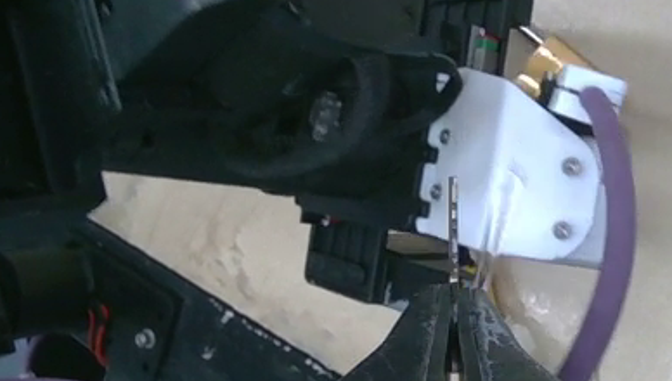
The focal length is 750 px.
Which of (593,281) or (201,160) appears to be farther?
(593,281)

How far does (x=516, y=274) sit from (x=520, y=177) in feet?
0.60

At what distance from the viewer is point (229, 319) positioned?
1.698ft

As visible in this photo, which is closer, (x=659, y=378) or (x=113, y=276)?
(x=659, y=378)

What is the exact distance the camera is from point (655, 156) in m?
0.35

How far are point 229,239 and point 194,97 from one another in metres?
0.31

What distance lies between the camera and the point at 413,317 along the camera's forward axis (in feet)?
0.39

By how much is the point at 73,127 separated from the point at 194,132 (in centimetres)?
3.3

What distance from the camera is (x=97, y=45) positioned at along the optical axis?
198 mm

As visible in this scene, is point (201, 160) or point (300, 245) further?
point (300, 245)

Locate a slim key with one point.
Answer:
[454,222]

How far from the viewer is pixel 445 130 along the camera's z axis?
26.3 cm

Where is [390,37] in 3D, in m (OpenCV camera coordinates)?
(0.014, -0.038, 0.188)

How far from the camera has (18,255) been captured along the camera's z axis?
21.35 inches

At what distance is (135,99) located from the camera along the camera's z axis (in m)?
0.20

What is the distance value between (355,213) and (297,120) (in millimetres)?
74

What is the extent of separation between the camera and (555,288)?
1.260 ft

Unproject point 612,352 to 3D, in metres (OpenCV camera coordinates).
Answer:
(0.140, 0.083, 0.367)
